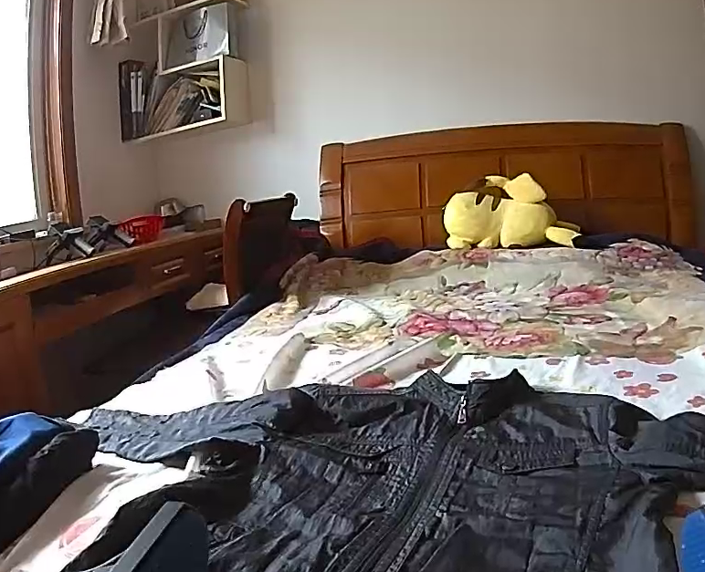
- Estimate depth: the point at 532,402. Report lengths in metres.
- 0.722 m
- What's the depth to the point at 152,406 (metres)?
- 0.930 m
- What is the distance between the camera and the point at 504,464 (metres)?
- 0.588 m
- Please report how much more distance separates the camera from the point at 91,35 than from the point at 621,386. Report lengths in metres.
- 1.154 m
